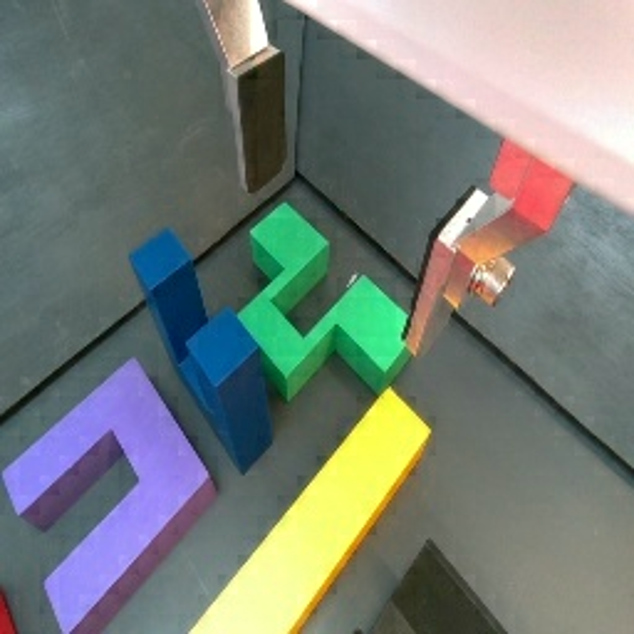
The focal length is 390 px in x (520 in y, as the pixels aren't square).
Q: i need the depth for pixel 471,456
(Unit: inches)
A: 11.4
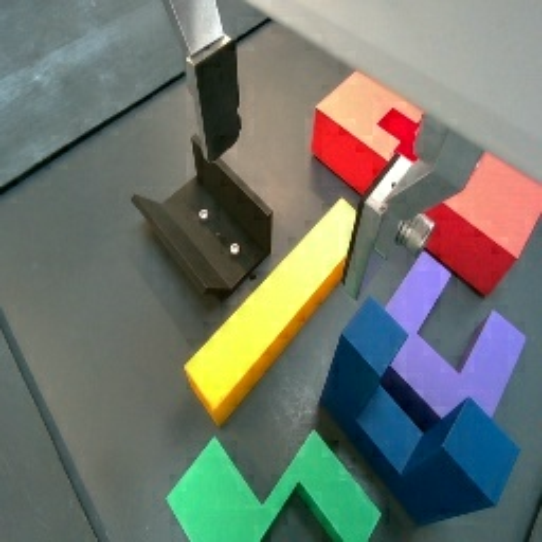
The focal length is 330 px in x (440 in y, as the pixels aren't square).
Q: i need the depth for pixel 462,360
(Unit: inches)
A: 11.4
